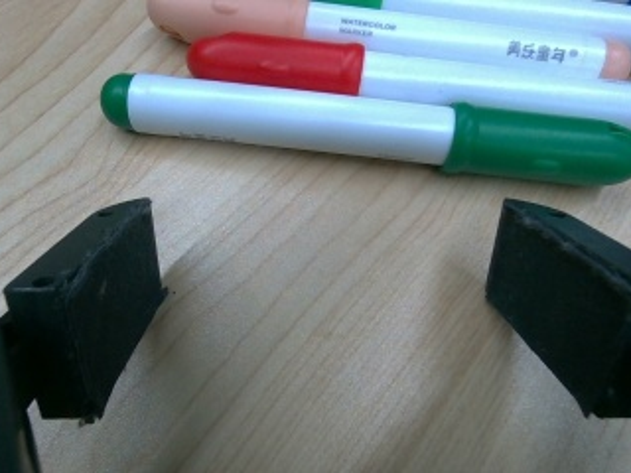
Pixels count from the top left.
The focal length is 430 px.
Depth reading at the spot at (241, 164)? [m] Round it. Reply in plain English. The photo places the spot at (241, 164) at a depth of 0.11 m.
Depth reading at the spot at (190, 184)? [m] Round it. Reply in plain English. The photo places the spot at (190, 184) at a depth of 0.11 m.
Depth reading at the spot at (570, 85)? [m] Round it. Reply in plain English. The photo places the spot at (570, 85) at a depth of 0.11 m.
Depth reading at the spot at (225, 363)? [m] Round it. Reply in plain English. The photo places the spot at (225, 363) at a depth of 0.09 m.
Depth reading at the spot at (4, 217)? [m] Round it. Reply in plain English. The photo places the spot at (4, 217) at a depth of 0.10 m.
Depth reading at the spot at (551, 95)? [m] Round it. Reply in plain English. The photo places the spot at (551, 95) at a depth of 0.11 m.
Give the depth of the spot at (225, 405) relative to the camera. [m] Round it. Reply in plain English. Relative to the camera, the spot at (225, 405) sits at a depth of 0.09 m.
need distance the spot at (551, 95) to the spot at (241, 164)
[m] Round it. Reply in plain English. In the real scene, the spot at (551, 95) and the spot at (241, 164) are separated by 0.08 m, point to point.
